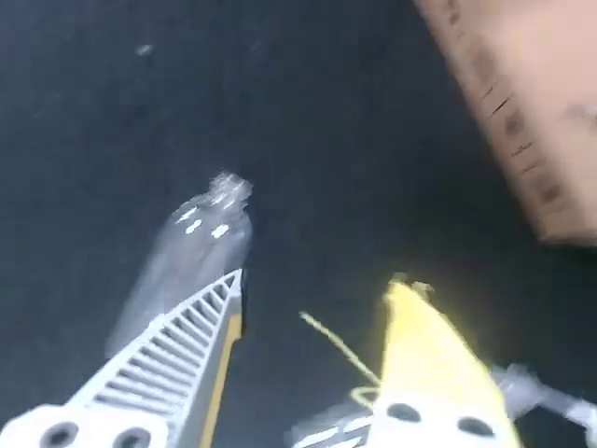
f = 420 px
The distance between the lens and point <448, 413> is 7 centimetres.
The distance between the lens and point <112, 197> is 25 centimetres.
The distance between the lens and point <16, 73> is 27 centimetres.
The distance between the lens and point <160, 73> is 25 centimetres.
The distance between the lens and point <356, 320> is 22 centimetres.
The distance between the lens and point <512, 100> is 22 centimetres.
